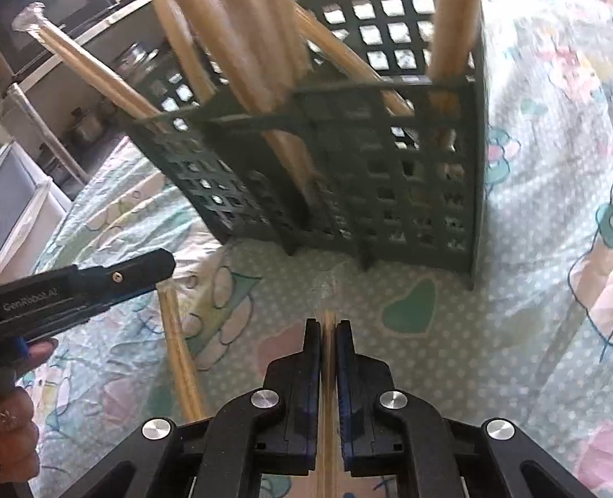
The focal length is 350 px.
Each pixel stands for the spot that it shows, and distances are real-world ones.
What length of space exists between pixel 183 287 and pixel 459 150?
0.19 meters

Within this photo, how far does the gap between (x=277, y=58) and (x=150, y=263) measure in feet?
0.44

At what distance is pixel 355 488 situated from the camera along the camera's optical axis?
0.12m

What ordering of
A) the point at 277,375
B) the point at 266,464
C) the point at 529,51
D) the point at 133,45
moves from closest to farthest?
the point at 266,464 → the point at 277,375 → the point at 529,51 → the point at 133,45

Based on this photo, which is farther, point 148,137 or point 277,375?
point 148,137

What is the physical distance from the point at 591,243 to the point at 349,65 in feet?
0.48

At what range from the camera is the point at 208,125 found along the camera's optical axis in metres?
0.14

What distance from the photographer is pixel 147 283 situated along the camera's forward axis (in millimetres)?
180

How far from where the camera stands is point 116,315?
0.23m

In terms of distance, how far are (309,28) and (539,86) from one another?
0.22 metres

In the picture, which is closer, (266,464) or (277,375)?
(266,464)

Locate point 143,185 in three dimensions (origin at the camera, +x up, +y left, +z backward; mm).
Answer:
(64, 168, -325)

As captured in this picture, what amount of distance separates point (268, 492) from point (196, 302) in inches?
4.82

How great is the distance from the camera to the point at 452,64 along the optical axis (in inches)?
3.02

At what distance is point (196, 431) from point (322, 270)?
0.421 ft

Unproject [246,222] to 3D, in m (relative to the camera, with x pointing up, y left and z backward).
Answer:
(0.016, 0.037, -0.210)

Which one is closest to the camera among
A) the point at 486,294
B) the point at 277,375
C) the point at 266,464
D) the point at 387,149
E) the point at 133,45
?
the point at 266,464

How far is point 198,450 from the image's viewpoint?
6.8cm

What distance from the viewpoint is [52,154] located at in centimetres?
86.7

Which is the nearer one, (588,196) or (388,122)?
(388,122)

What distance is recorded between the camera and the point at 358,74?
12.2 centimetres

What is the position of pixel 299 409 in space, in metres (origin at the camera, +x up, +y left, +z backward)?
(-0.039, 0.002, -0.078)

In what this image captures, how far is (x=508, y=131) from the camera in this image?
19.8cm
